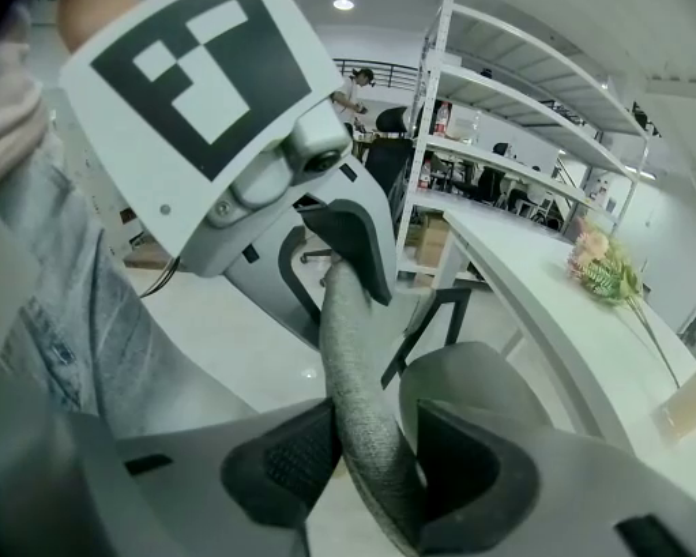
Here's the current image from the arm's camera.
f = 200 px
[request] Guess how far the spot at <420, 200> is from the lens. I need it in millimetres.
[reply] Its depth is about 1185 millimetres.
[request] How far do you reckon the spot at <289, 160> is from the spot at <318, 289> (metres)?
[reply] Close to 1.381 metres.
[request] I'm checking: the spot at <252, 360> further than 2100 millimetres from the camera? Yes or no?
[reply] No
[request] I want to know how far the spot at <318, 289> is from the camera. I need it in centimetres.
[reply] 145.3 centimetres, roughly.
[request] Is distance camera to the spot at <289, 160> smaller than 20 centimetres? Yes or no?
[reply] Yes
